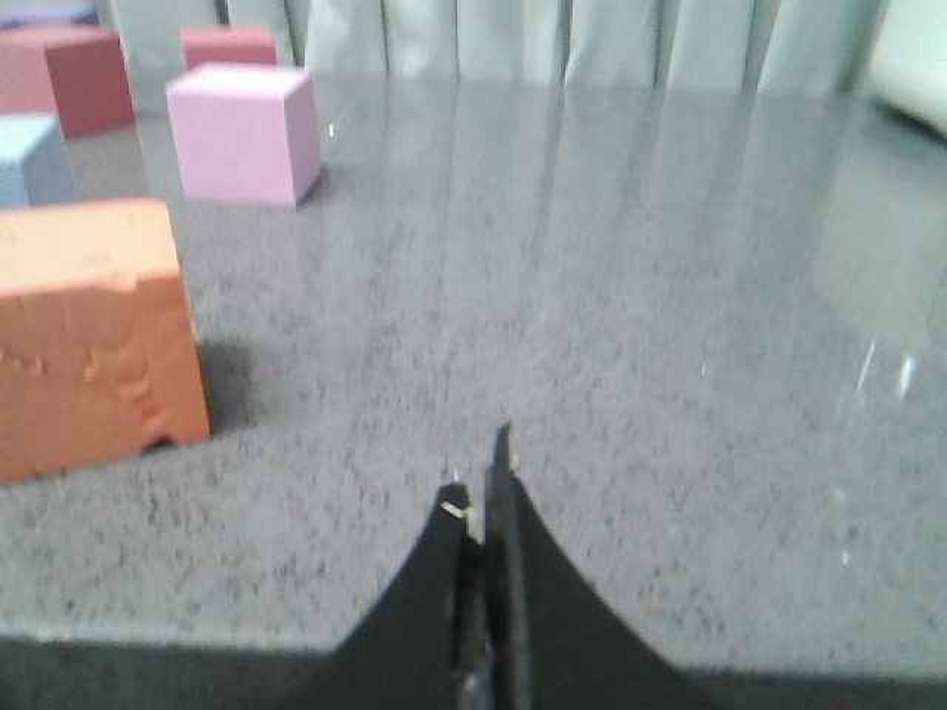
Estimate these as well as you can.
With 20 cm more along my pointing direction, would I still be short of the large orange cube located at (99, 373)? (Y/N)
N.

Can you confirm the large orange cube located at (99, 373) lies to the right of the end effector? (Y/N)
N.

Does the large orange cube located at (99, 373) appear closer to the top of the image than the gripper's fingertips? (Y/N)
Y.

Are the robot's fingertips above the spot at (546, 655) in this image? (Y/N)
Y.

